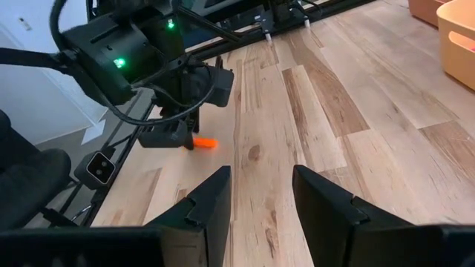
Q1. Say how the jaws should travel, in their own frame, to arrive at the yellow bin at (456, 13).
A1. Seen from the gripper's frame, the fingertips reach the yellow bin by moving 0.267 metres right, 0.092 metres up and 0.249 metres forward.

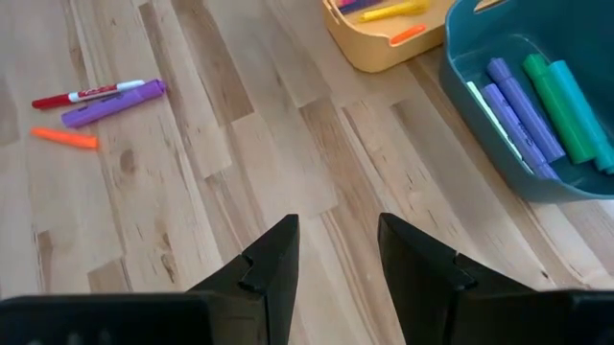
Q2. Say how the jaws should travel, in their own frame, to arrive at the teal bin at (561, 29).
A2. Seen from the gripper's frame, the fingertips reach the teal bin by moving 0.244 metres right, 0.082 metres up and 0.251 metres forward.

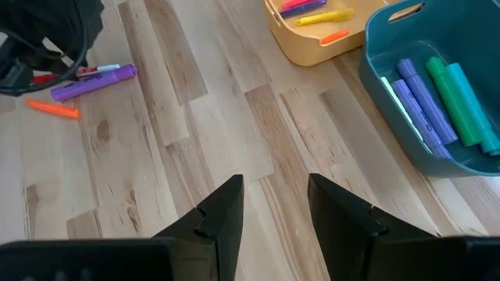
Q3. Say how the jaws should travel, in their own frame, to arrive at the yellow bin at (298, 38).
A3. Seen from the gripper's frame, the fingertips reach the yellow bin at (298, 38) by moving 0.039 metres right, 0.063 metres up and 0.215 metres forward.

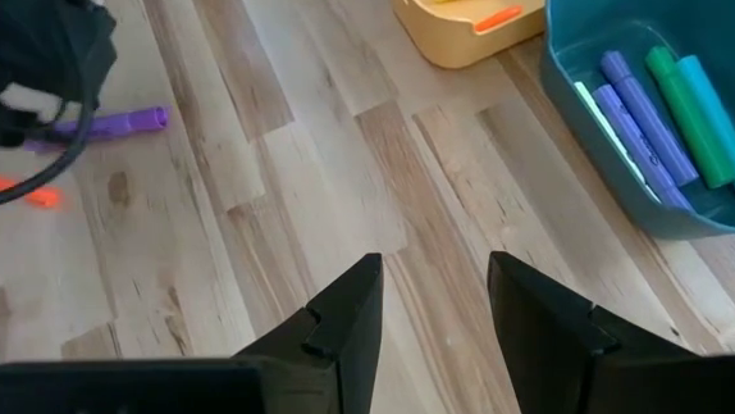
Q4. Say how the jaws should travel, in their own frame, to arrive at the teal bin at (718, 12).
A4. Seen from the gripper's frame, the fingertips reach the teal bin by moving 0.228 metres right, 0.077 metres up and 0.242 metres forward.

